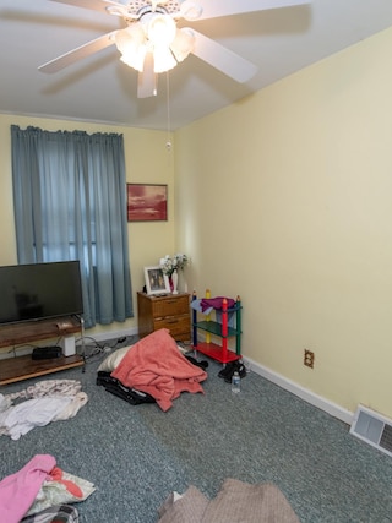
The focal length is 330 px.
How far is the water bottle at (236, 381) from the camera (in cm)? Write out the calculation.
Edge pixels: (235, 371), (235, 394)
Real size: about 19.5 cm
Apparent size = 394 - 371 = 23 px
Distance = focal length * real size / apparent size = 330 * 19.5 / 23 = 279.8 cm
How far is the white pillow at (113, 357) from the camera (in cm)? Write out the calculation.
Edge pixels: (97, 371), (133, 346)
Real size: about 40.3 cm
Apparent size = sqrt((133 - 97)^2 + (371 - 346)^2) = 44 px
Distance = focal length * real size / apparent size = 330 * 40.3 / 44 = 302.2 cm
